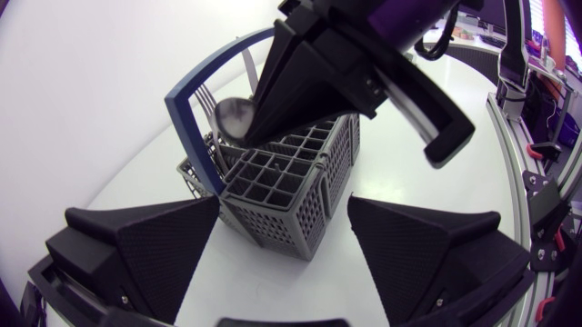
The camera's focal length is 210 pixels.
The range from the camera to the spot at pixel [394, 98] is 8 cm.
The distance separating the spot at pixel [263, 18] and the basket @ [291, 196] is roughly 100 cm.
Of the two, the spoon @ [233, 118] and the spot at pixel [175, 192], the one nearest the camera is the spoon @ [233, 118].
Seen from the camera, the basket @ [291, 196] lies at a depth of 15 cm.
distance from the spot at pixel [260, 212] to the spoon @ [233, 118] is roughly 7 cm
